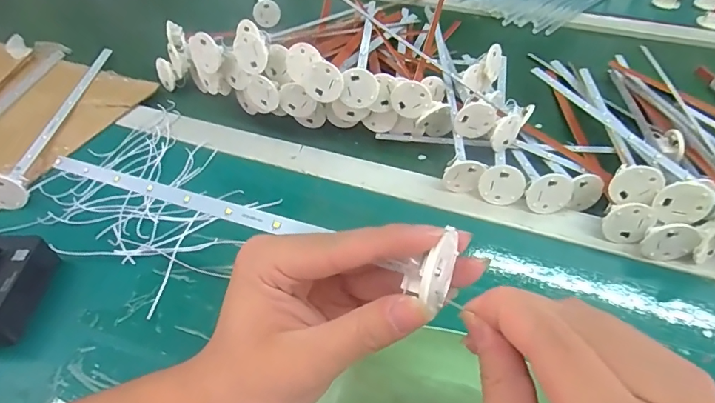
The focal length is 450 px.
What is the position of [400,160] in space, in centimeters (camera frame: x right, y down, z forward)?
(4.4, -4.3, 46.3)

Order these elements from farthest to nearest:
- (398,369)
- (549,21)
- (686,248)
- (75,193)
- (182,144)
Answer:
(549,21) > (182,144) > (75,193) > (686,248) > (398,369)

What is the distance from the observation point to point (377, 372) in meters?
0.295

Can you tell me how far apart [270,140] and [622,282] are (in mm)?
347

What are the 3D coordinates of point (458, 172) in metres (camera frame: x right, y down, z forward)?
(0.090, -0.026, 0.396)

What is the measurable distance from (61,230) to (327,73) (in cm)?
27.2

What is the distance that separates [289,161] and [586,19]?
1.809ft

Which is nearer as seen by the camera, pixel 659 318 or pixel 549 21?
pixel 659 318

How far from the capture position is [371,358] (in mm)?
300

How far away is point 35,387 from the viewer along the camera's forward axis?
0.298 meters

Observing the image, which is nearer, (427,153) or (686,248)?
(686,248)

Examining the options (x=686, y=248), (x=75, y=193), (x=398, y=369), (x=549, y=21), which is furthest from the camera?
(x=549, y=21)

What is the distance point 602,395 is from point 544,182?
0.273 meters

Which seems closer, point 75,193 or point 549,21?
point 75,193

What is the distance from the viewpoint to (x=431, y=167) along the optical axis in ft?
1.488

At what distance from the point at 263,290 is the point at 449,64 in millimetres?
403

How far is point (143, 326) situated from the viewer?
0.324m

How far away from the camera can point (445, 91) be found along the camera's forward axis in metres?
0.480

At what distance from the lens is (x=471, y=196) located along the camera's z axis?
412 millimetres

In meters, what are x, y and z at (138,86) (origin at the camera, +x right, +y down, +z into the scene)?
(-0.261, -0.137, 0.530)

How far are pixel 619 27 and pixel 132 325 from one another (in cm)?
77.6

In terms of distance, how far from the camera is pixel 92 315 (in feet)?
1.082

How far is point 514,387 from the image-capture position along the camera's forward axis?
161 mm
